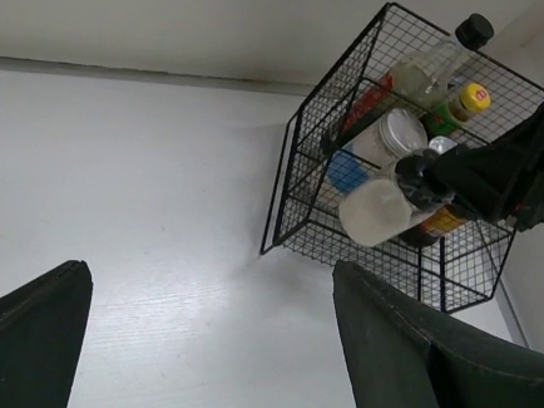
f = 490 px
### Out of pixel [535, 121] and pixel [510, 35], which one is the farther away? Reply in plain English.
Of pixel [535, 121] and pixel [510, 35], the one farther from the camera is pixel [510, 35].

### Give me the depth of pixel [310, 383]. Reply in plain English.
Pixel [310, 383] sits 563 mm from the camera.

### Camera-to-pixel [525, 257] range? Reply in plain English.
The distance between the lens and pixel [525, 257] is 799 mm.

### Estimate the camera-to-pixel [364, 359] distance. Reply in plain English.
From where the picture was taken, pixel [364, 359] is about 117 mm away.

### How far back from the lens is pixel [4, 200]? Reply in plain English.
Pixel [4, 200] is at a depth of 493 mm.

